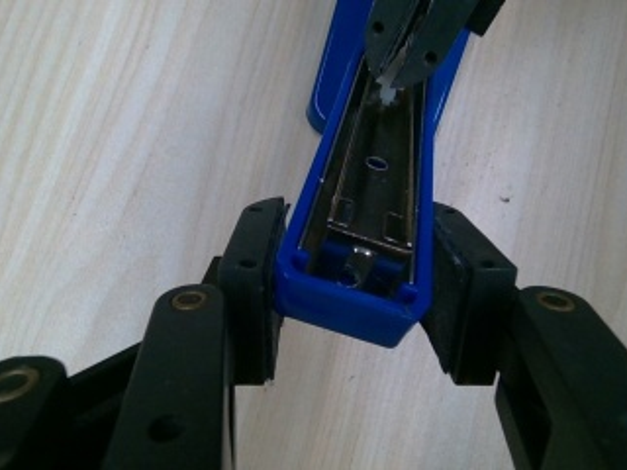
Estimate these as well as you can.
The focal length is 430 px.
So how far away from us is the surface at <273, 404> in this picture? approx. 0.151 meters
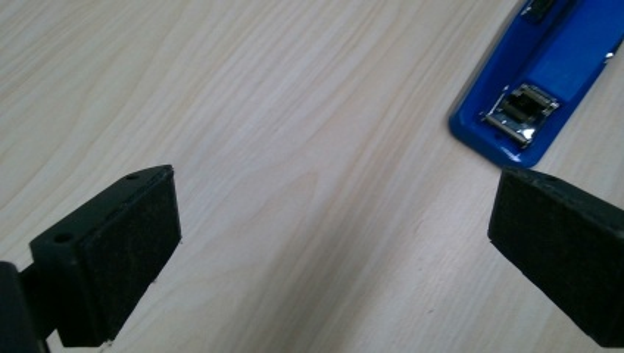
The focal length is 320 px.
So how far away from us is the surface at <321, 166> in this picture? approx. 0.169 meters
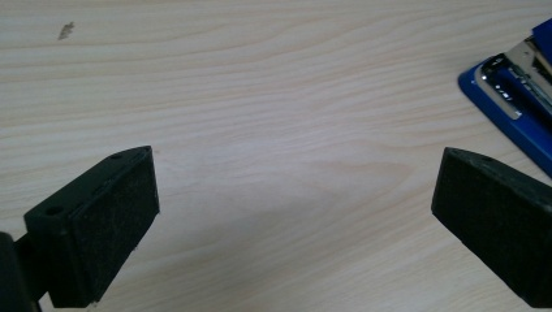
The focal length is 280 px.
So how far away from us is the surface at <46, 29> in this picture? approx. 0.175 meters
